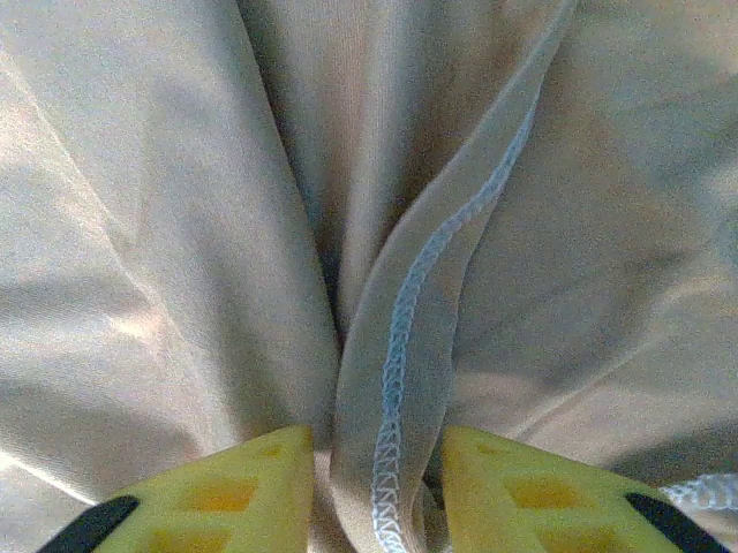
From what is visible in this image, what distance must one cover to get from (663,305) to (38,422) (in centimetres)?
16.7

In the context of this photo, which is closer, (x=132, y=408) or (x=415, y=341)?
(x=415, y=341)

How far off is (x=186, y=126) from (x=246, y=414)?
0.064m

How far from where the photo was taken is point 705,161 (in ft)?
0.298

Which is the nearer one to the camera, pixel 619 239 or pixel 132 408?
pixel 619 239

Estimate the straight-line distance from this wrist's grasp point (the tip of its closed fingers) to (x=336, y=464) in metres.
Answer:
0.009

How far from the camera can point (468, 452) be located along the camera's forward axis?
0.079 metres

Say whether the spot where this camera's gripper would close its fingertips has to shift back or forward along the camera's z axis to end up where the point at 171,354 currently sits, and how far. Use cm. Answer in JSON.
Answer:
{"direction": "forward", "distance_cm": 2.4}

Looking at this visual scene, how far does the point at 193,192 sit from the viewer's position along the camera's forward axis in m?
0.094

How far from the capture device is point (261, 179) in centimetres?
9.2

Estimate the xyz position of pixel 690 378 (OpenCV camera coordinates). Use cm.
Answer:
(7.5, 2.3, 10.4)

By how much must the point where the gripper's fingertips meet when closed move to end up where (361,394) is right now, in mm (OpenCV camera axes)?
(-3, -12, -1)

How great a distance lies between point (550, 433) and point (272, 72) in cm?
10.7

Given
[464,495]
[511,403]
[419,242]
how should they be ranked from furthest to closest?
1. [511,403]
2. [419,242]
3. [464,495]

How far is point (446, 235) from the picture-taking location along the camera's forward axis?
91mm

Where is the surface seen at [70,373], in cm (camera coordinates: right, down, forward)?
(-8.3, 2.6, 12.3)

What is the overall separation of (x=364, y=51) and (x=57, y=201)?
0.268 ft

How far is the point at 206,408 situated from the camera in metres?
0.103

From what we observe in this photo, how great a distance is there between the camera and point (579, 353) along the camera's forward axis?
0.106 meters

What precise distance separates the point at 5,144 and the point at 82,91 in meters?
0.027

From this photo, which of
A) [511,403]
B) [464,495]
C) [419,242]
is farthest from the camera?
[511,403]

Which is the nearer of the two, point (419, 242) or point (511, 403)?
point (419, 242)

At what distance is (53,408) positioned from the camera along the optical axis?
0.127m

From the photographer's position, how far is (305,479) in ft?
0.239

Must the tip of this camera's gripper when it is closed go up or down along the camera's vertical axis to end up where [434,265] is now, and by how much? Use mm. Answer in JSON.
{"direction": "up", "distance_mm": 38}

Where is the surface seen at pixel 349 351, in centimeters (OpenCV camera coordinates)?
(-0.4, 1.5, 9.3)
